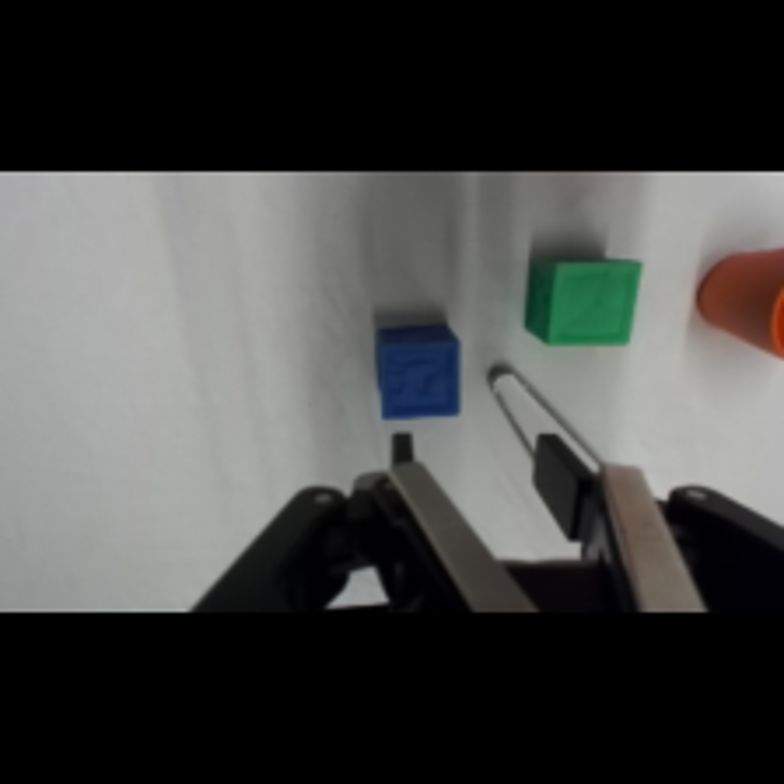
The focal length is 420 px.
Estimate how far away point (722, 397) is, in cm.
35.6
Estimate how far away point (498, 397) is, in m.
0.345
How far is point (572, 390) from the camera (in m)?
0.350
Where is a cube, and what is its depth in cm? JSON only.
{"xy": [418, 365], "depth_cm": 28.7}
